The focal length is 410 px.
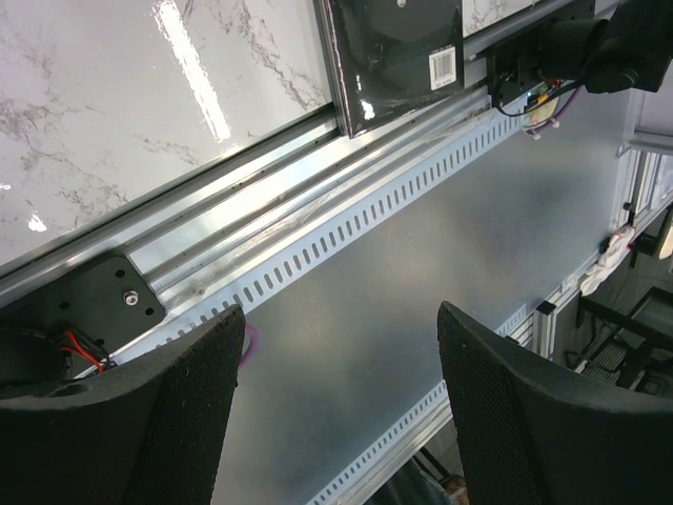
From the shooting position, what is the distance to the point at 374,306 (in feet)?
1.619

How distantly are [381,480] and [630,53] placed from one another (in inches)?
26.43

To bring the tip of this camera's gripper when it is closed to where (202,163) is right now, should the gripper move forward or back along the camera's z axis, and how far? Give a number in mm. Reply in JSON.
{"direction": "forward", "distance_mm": 163}

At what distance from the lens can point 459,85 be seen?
412 mm

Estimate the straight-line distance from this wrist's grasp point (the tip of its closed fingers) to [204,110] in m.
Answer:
0.217

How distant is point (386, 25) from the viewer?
33.7cm

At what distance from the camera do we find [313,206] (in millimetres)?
383

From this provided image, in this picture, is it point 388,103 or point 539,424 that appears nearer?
point 539,424

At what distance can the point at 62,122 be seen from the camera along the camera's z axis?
25.1 centimetres

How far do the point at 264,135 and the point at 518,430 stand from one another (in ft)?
0.995

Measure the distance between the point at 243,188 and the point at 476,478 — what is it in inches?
11.27

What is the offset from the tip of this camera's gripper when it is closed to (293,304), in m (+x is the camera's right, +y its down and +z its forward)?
(-0.048, 0.032, 0.268)

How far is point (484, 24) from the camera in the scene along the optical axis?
0.428 m

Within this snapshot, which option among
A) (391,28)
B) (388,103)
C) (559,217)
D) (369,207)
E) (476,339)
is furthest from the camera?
(559,217)

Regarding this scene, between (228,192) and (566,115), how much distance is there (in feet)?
1.655

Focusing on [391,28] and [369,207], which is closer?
[391,28]

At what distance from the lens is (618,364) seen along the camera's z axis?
12.785 feet

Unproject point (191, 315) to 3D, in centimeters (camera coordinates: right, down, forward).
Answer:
(-13.0, 5.2, 35.3)

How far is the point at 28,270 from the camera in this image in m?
0.271

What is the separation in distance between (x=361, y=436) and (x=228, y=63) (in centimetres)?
50.5

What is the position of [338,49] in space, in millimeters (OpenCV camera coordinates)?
(-4, -161, 322)

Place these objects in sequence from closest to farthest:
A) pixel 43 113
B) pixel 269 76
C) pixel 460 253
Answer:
pixel 43 113 < pixel 269 76 < pixel 460 253

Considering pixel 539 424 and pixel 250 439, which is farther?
pixel 250 439

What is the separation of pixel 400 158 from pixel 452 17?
0.136 metres

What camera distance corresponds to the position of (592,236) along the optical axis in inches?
32.13

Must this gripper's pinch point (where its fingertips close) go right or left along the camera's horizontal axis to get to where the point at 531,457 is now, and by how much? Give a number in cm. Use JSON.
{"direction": "right", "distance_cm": 3.5}

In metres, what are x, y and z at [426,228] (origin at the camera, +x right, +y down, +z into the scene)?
(0.100, -0.031, 0.496)
